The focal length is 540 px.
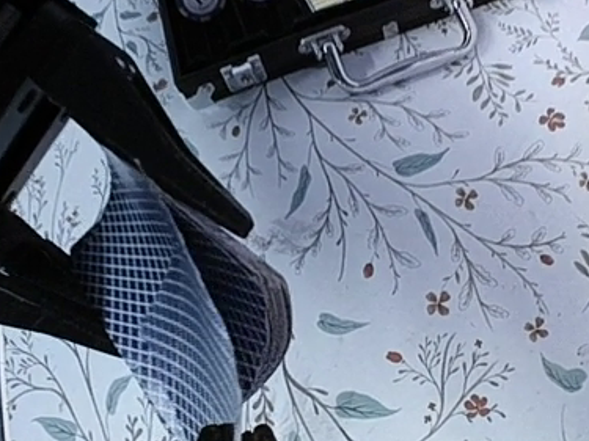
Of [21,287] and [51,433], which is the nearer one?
[21,287]

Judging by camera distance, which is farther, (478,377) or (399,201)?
(399,201)

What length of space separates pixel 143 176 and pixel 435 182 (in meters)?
0.201

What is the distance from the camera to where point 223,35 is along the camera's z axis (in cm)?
37.7

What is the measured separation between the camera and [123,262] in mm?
155

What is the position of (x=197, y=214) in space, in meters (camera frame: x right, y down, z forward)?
(-0.027, -0.002, 0.147)

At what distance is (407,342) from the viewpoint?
0.877 ft

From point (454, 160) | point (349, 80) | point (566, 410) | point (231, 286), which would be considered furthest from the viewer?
point (349, 80)

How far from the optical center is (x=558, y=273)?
264mm

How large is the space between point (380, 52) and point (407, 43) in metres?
0.021

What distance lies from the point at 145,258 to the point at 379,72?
0.232m

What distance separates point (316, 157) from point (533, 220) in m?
0.134

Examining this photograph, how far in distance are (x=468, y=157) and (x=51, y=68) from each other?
9.61 inches

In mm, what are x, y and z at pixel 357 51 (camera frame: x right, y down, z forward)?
(44, -114, 351)

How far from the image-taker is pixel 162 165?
0.142 metres

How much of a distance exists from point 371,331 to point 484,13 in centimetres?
23.5

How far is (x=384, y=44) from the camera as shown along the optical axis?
350 millimetres

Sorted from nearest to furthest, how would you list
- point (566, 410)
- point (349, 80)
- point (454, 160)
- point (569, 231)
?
point (566, 410), point (569, 231), point (454, 160), point (349, 80)

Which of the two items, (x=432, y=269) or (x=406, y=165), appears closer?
(x=432, y=269)

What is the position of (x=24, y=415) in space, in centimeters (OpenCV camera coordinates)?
(-16.3, 12.5, 28.8)

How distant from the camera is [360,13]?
32.4cm

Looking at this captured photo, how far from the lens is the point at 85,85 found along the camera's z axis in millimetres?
126

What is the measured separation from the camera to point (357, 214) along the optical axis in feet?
0.996
